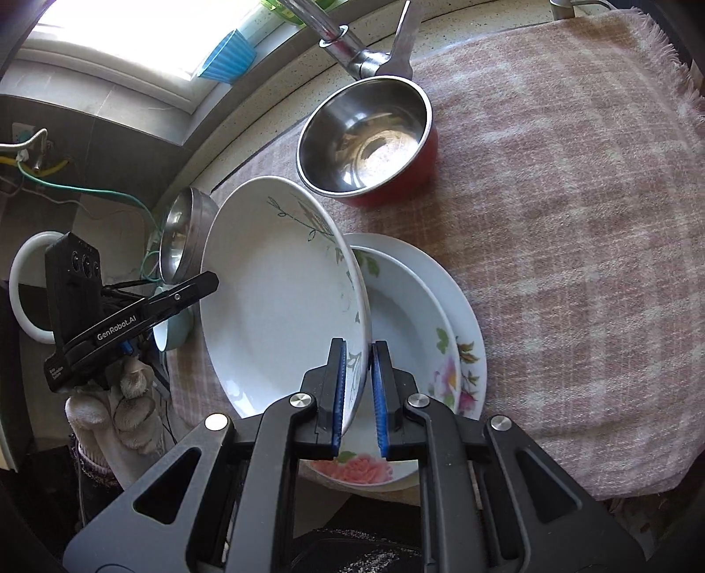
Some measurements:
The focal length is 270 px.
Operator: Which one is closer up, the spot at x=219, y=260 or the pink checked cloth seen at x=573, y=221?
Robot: The pink checked cloth seen at x=573, y=221.
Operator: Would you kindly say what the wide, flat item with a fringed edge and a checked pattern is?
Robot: It is a cloth, perhaps a towel, spread out over the surface.
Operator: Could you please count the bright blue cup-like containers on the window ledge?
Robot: There is one.
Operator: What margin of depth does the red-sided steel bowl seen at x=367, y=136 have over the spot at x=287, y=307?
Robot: 2.9 centimetres.
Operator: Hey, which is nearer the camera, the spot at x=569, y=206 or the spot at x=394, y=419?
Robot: The spot at x=394, y=419.
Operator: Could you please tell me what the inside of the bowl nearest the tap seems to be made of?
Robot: The inside of that bowl seems to be made of shiny stainless steel.
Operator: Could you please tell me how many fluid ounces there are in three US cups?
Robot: There are 24 US fluid ounces in three US cups.
